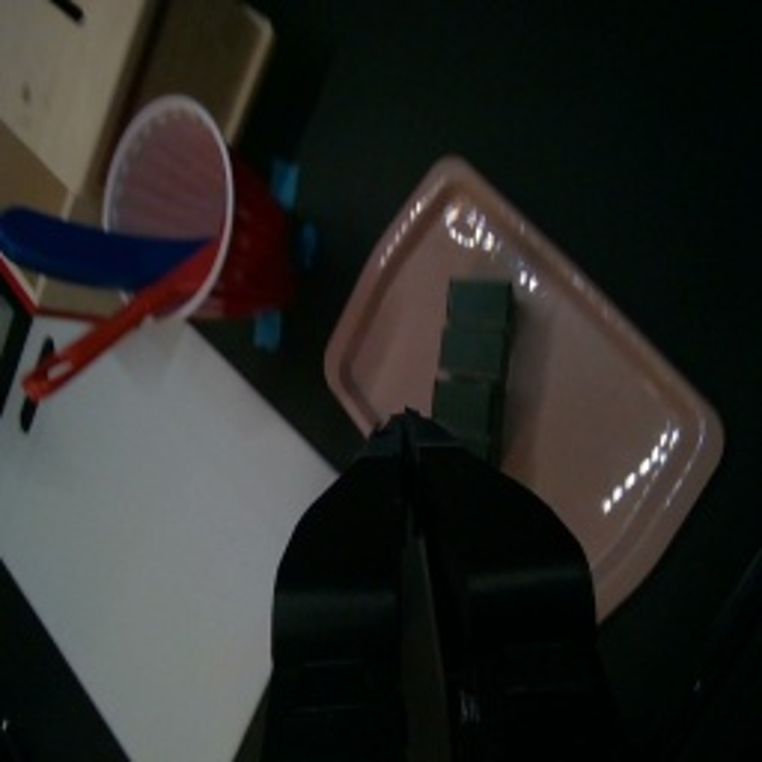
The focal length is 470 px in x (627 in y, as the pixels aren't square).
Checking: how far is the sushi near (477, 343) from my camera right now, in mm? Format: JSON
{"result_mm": 256}
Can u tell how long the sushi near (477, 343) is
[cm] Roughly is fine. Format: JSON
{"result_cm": 4}
